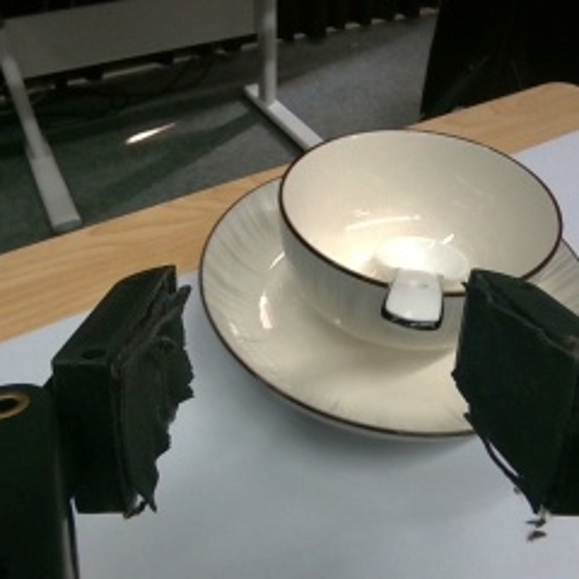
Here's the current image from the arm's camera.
Q: Which one is more in the foreground, the cream brown-edged bowl or the saucer?
A: The saucer.
Q: Planning a pinch grasp on the cream brown-edged bowl: how wide is it? Round it.
A: 0.10m.
